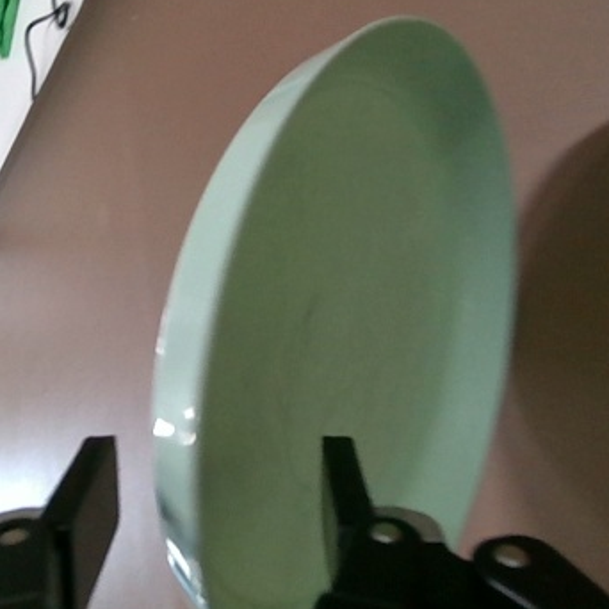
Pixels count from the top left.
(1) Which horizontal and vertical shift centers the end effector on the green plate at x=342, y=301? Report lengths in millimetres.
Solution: Needs 32 mm to the right and 37 mm up to point at the green plate at x=342, y=301.
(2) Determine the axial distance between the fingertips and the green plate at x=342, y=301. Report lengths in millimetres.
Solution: 20 mm from the fingertips.
